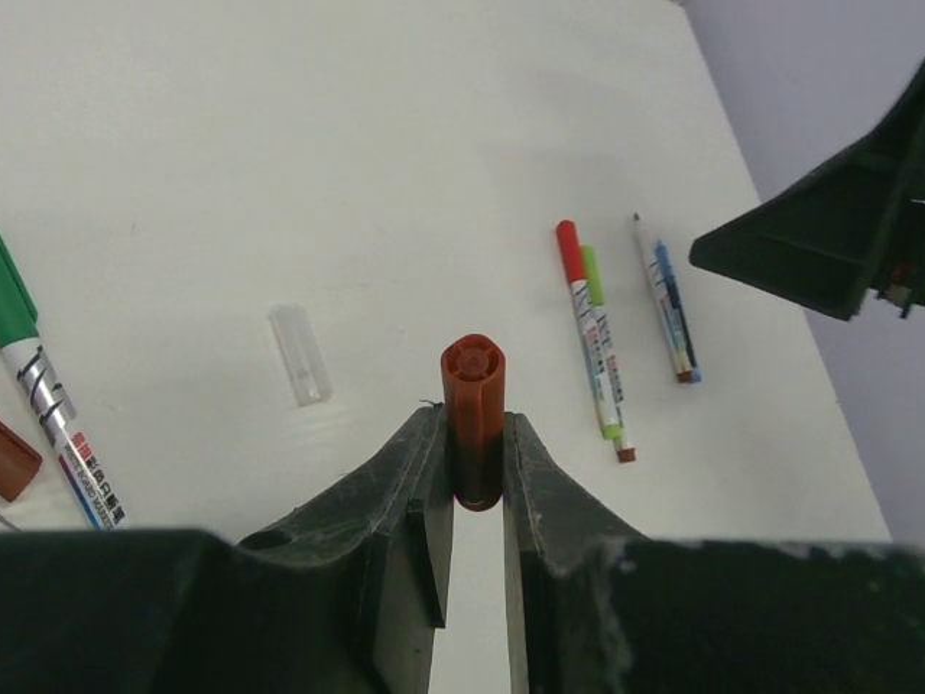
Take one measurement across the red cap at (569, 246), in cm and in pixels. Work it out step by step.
Actual size ≈ 4.0 cm
Edge pixels: (563, 220), (577, 279)
Size in pixels = √((577 - 563)² + (279 - 220)²) = 61 px
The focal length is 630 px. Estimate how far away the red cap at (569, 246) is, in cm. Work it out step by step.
Distance = focal length · actual size / size in pixels = 630 · 4.0 / 61 = 41.3 cm
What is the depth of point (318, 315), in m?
0.27
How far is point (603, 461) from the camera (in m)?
0.37
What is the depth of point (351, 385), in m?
0.27
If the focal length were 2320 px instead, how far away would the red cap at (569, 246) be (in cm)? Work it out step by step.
Distance = focal length · actual size / size in pixels = 2320 · 4.0 / 61 = 152.1 cm
